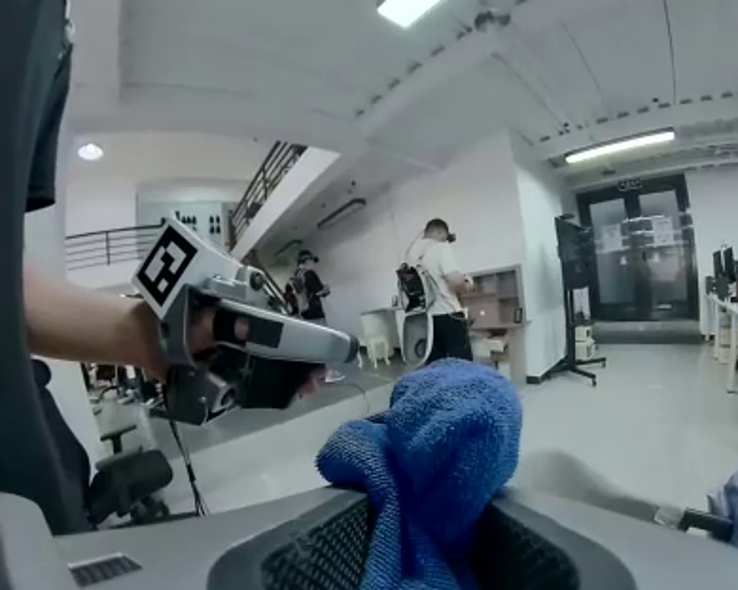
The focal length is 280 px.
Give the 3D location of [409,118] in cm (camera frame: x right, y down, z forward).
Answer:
(35.3, -180.0, 273.2)

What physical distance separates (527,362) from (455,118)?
2723mm

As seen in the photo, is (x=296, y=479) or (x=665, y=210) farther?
(x=665, y=210)

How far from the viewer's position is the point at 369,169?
3.897 metres

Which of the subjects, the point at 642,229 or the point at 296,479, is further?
the point at 642,229

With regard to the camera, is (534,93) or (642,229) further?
(642,229)

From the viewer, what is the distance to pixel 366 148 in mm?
2854

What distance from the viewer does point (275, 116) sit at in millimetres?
2303

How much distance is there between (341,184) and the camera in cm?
423.6

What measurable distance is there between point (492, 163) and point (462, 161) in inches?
16.98

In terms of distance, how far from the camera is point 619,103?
2.100m

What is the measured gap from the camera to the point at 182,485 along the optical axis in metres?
1.697

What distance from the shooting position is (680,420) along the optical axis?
3.913 feet

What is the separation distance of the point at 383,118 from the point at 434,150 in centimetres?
115.6

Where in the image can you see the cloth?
(426, 462)

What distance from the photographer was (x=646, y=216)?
340.6 centimetres

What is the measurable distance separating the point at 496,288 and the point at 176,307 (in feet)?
10.449

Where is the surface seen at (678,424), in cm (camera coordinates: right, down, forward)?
(214.4, 83.8, 116.4)
